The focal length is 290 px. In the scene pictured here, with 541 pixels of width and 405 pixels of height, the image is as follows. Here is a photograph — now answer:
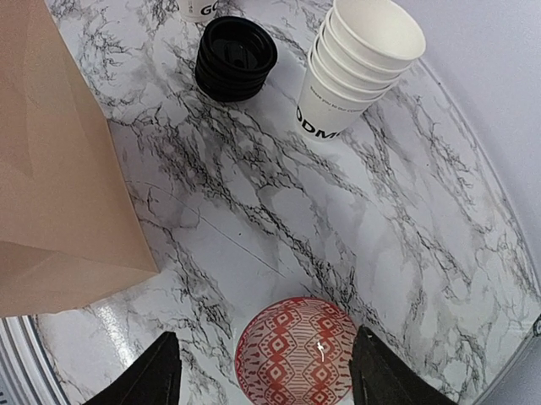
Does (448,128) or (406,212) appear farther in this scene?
(448,128)

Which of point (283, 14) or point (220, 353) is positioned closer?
point (220, 353)

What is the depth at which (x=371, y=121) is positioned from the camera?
0.380 meters

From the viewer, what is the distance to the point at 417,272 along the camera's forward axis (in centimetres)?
32.6

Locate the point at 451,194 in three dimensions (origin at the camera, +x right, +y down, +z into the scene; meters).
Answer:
(0.277, -0.009, 0.368)

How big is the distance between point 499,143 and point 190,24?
558mm

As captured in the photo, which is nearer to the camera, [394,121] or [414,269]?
[414,269]

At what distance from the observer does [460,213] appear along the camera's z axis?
0.361 m

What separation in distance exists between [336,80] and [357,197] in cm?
15.6

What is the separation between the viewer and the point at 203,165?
0.327 meters

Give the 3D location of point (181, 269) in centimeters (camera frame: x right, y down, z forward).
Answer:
(-8.6, 7.2, 29.0)

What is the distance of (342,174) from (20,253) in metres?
0.332

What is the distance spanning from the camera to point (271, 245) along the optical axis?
1.022 feet

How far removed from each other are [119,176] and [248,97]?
7.05 inches

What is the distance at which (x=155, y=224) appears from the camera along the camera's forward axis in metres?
0.300

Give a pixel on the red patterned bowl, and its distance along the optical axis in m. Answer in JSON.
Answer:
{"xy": [296, 354], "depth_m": 0.271}

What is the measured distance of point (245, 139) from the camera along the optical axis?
0.343m

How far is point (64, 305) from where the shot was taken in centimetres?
20.8
